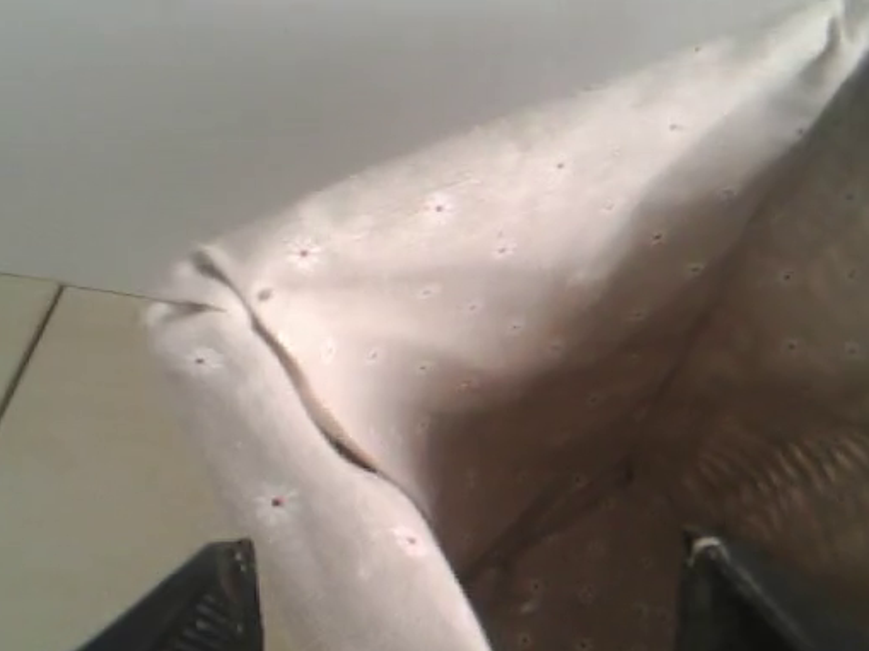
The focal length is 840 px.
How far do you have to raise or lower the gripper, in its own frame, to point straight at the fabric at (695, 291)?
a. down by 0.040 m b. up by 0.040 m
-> a. down by 0.040 m
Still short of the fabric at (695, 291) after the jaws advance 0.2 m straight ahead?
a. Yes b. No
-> a. Yes
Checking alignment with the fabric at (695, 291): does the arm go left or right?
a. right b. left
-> a. right
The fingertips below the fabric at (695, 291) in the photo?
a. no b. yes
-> b. yes
